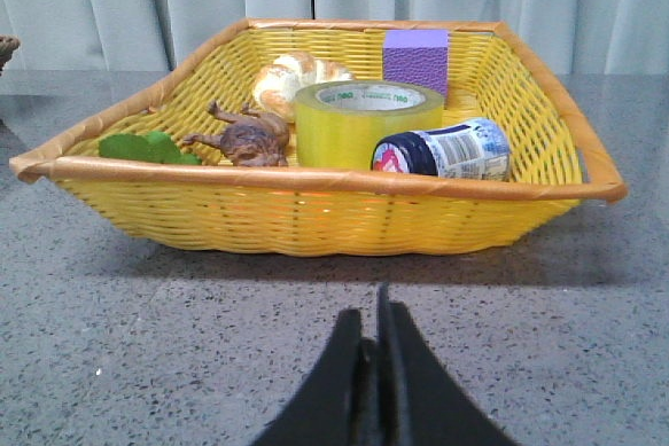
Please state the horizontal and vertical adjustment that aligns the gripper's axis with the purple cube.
4 centimetres right; 1 centimetre up
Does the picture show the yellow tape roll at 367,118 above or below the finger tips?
Above
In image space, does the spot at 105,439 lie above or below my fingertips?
Below
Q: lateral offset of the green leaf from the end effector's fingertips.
12 centimetres left
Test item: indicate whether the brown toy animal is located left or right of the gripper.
Left
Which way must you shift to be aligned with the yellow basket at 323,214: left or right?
Left
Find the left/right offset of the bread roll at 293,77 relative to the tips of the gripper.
7 centimetres left
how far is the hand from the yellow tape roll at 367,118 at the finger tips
27 centimetres
